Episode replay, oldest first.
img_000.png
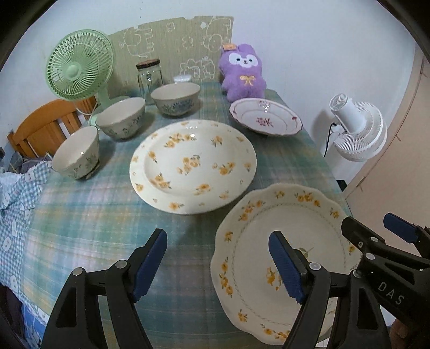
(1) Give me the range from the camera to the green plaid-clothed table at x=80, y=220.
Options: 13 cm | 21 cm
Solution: 21 cm
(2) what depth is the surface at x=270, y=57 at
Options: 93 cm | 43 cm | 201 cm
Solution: 43 cm
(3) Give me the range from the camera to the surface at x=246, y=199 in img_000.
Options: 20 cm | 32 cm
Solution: 20 cm
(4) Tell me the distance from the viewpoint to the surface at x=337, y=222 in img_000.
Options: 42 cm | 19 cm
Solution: 19 cm
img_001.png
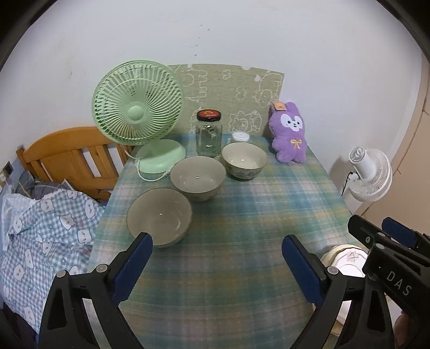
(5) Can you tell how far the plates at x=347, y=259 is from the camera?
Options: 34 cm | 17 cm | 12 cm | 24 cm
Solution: 24 cm
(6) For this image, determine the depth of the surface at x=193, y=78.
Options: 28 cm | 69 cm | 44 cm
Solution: 44 cm
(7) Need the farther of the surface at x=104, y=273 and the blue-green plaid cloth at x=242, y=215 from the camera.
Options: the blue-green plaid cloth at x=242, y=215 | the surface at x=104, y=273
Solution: the blue-green plaid cloth at x=242, y=215
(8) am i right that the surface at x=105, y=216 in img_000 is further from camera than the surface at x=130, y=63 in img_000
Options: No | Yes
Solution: No
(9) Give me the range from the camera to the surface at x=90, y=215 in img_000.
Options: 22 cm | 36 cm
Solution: 22 cm
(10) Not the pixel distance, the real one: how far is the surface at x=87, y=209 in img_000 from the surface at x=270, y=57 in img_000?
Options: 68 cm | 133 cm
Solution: 68 cm
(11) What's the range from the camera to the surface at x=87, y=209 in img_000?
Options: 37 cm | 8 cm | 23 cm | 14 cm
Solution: 23 cm
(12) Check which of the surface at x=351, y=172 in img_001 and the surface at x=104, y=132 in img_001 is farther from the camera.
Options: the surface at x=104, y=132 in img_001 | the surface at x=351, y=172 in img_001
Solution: the surface at x=351, y=172 in img_001
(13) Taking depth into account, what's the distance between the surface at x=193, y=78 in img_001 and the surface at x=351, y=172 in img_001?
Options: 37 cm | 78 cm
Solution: 78 cm
